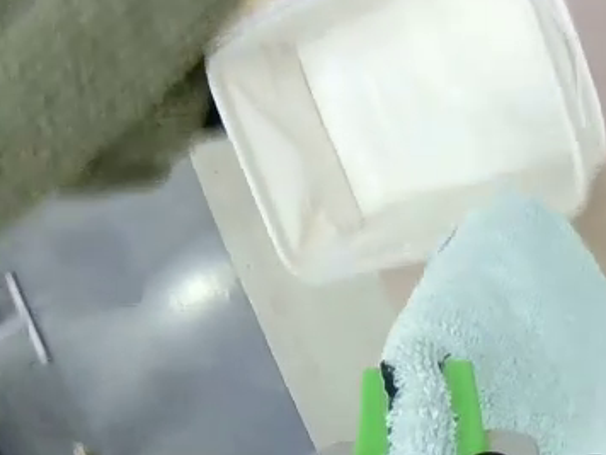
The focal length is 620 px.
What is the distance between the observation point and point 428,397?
132mm

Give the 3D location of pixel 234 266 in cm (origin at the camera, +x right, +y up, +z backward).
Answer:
(-22.9, -12.9, -203.2)

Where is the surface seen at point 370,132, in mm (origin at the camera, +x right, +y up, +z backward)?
(67, 96, -615)

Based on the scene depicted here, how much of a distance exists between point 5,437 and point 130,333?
2.219 meters

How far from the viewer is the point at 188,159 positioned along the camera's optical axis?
1.983 m

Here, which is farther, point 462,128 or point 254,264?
point 254,264

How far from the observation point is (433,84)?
0.564 metres

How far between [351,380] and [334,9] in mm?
1572

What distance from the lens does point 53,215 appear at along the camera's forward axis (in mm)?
2532

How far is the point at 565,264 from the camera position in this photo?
216 millimetres

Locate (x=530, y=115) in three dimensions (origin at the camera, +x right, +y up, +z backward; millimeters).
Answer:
(204, 102, -526)

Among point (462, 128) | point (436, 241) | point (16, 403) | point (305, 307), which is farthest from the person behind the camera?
point (16, 403)

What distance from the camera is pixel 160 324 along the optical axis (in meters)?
2.390

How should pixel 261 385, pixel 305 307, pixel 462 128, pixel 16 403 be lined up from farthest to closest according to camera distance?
pixel 16 403, pixel 261 385, pixel 305 307, pixel 462 128

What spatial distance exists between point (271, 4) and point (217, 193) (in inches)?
59.13

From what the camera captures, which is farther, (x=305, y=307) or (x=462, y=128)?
(x=305, y=307)

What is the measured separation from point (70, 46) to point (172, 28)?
0.243 ft

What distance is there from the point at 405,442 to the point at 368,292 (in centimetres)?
166.6

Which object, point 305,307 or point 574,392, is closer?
point 574,392

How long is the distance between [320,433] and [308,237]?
1.698m

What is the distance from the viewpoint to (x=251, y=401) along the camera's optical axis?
2263 millimetres

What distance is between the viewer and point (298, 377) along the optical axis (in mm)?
2059

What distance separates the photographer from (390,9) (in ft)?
1.832
